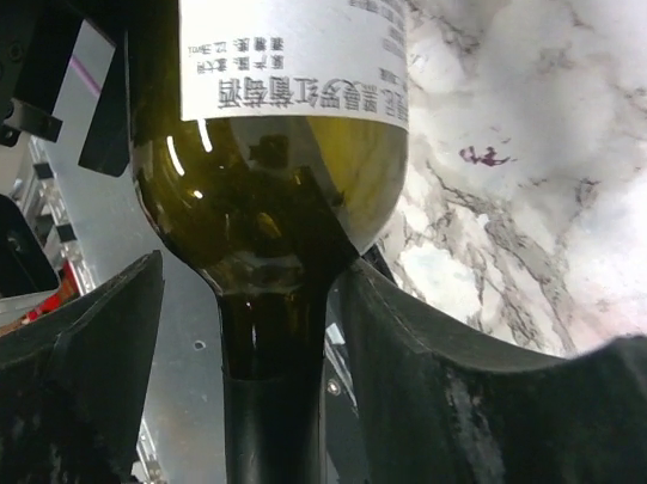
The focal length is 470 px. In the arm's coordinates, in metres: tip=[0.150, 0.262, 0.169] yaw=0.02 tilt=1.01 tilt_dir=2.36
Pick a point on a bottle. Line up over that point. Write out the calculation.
Bottle: pixel (266, 44)
Where the gripper would land: (474, 190)
Offset right in the image ≈ 0.032 m (as if seen from straight overhead; perspective puts the point's pixel left of the landing spot)
Offset up in the image ≈ 0.062 m
Image right, in the arm's axes = (cos(yaw), sin(yaw)) = (cos(0.02), sin(0.02)) = (1.000, 0.020)
Image up, in the arm's axes = (-sin(yaw), cos(yaw)) = (-0.020, 1.000)
Move = offset right × image right + offset up × image up = 0.032 × (1.000, 0.020) + 0.062 × (-0.020, 1.000) = (0.031, 0.063) m
Target = tip + move = (0.150, 0.262) + (0.031, 0.063) = (0.181, 0.325) m
Distance to move = √(0.031² + 0.063²) = 0.070 m
Lined up before moving (within 0.02 m)? 0.070 ≥ 0.02, so no
